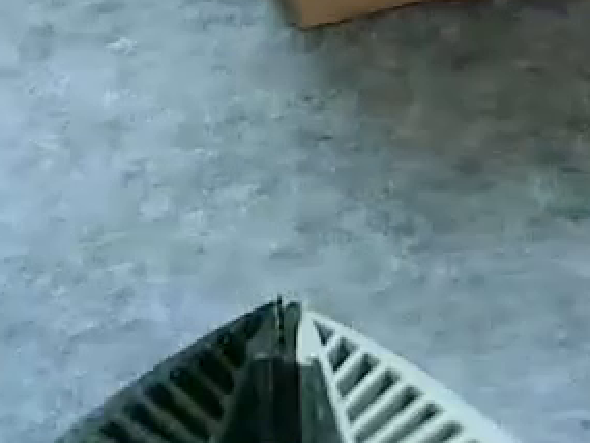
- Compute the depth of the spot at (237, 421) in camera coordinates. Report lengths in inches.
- Its depth is about 4.4 in.
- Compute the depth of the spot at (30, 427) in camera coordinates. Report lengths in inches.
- Its depth is about 6.3 in.
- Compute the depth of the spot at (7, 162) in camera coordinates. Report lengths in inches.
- Its depth is about 6.9 in.
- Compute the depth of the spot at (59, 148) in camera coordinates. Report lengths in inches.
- Its depth is about 6.9 in.
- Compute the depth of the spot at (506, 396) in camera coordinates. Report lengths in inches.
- Its depth is about 5.7 in.
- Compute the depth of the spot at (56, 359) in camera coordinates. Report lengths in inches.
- Its depth is about 6.4 in.
